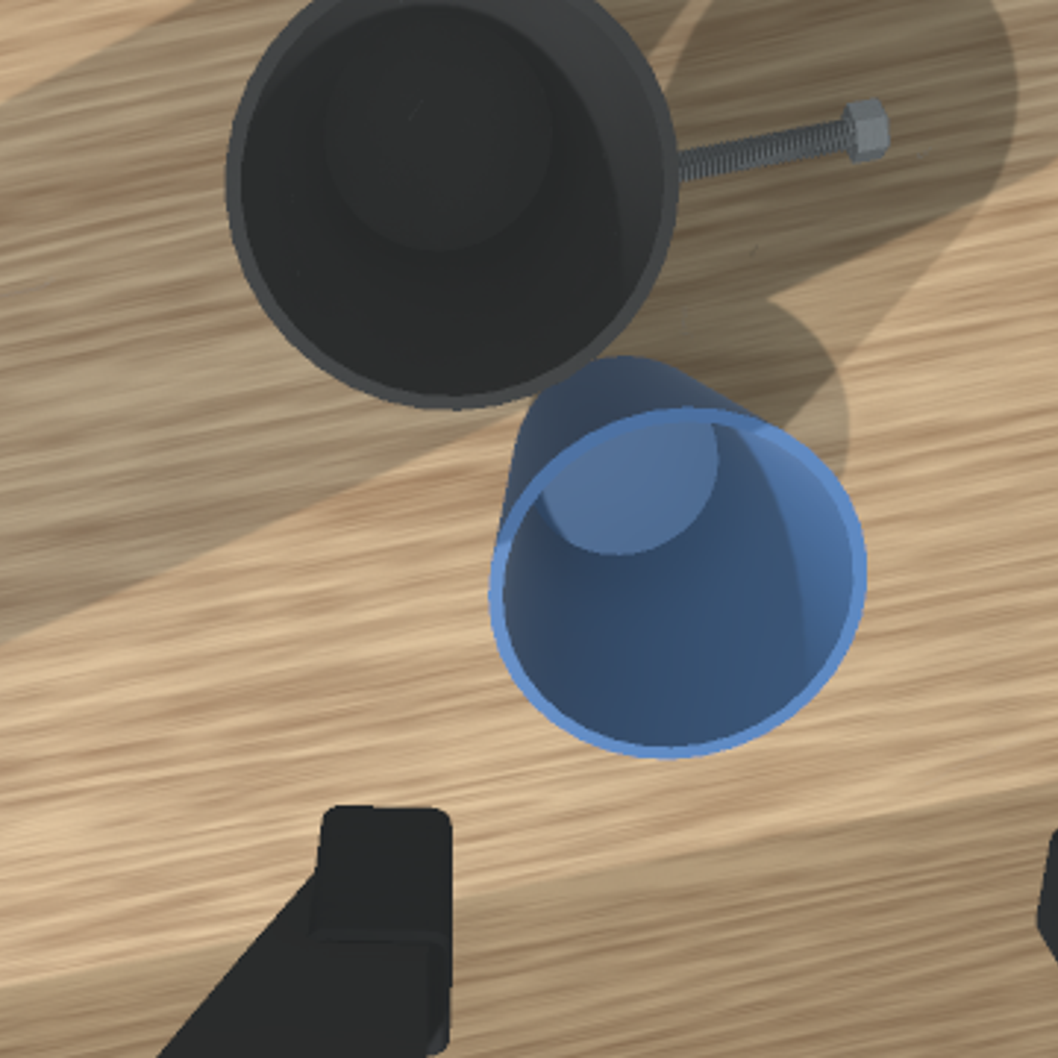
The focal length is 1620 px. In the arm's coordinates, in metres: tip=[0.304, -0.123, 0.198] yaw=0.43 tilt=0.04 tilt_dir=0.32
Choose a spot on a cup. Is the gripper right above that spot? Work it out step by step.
Cup: pixel (451, 192)
Going straight down, the gripper lands at: (492, 215)
Error right in the picture ~ -0.010 m
Error up in the picture ~ 0.006 m
Picture right, in the arm's axes = (cos(yaw), sin(yaw)) = (cos(0.43), sin(0.43)) = (0.909, 0.417)
Picture up, in the arm's axes = (-sin(yaw), cos(yaw)) = (-0.417, 0.909)
Move = error right * picture right + error up * picture up = -0.010 * (0.909, 0.417) + 0.006 * (-0.417, 0.909) = (-0.012, 0.001) m
Target = tip + move = (0.304, -0.123) + (-0.012, 0.001) = (0.292, -0.122) m
Length of the move = sqrt((-0.012)**2 + 0.001**2) = 0.012 m
Lined up (within 0.02 m)? 0.012 < 0.02, so yes
